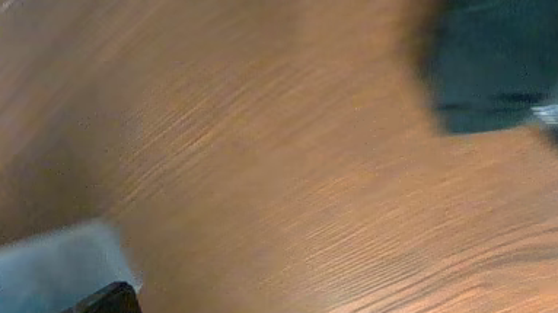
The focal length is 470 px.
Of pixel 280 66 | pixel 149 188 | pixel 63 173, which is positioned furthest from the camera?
pixel 63 173

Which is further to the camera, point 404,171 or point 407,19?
point 404,171

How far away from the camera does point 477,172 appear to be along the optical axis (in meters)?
0.269

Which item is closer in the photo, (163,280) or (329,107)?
(329,107)

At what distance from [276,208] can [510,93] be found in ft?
0.588

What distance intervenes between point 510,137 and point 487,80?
0.145 feet

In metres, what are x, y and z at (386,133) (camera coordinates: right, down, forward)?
(0.068, -0.015, 0.291)

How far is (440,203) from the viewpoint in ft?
0.932

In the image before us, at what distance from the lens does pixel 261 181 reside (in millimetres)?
344

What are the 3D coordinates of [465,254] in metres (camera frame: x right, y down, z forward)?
(0.116, 0.061, 0.283)

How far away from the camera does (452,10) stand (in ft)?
0.798

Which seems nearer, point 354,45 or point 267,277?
point 354,45

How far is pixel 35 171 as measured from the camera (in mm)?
455

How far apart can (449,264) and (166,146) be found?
225 mm

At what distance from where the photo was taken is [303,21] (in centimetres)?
30.3

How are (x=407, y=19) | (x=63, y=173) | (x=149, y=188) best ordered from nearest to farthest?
(x=407, y=19) < (x=149, y=188) < (x=63, y=173)

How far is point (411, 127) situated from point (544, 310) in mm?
136

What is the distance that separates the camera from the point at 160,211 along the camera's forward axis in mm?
395

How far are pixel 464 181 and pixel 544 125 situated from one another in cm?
6.0

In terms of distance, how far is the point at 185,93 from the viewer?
35.9cm

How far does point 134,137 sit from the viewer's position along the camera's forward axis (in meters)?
0.392

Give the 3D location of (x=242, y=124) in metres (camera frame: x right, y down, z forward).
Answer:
(-0.024, -0.023, 0.341)

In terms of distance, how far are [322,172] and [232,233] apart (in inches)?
3.61
